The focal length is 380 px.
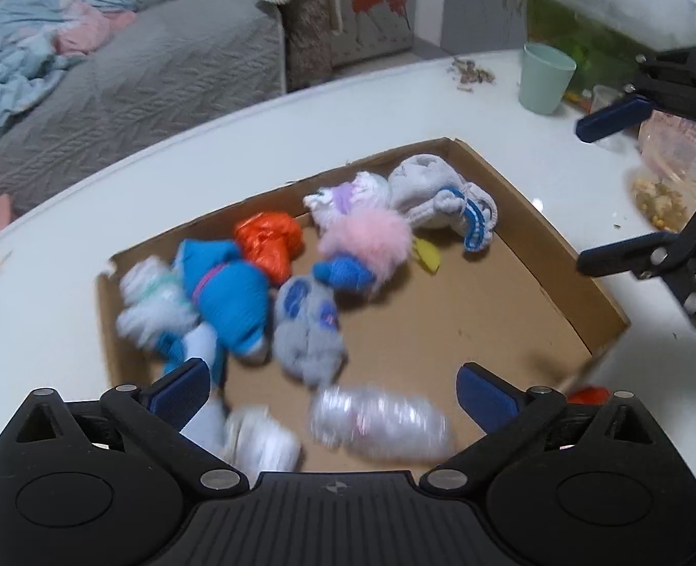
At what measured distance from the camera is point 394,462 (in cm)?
21.7

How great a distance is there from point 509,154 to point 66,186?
1.11 meters

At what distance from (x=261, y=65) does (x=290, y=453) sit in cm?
110.7

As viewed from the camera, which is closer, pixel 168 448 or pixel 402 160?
pixel 168 448

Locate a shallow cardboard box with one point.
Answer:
(569, 258)

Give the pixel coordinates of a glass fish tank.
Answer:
[605, 21]

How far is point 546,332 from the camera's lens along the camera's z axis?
265 millimetres

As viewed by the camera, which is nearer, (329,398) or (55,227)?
(329,398)

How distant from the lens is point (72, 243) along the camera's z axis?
32.3cm

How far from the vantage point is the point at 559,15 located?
0.38 meters

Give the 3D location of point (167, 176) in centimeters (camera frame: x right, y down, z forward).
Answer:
(-19.2, -11.3, 37.1)

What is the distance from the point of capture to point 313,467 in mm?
218

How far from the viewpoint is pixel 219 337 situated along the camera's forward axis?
232 mm

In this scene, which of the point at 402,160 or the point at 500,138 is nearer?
the point at 402,160

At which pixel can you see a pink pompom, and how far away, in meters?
[368,243], 0.249 meters

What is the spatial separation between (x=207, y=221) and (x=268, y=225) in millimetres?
47

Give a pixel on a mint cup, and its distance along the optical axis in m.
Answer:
(543,78), 0.398 m

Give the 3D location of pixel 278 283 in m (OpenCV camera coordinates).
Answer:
(-0.049, 0.000, 0.270)

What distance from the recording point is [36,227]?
338mm

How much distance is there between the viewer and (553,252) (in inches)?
10.46

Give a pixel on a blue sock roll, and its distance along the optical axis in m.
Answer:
(229, 289), 0.237 m

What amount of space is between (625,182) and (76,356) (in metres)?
0.61
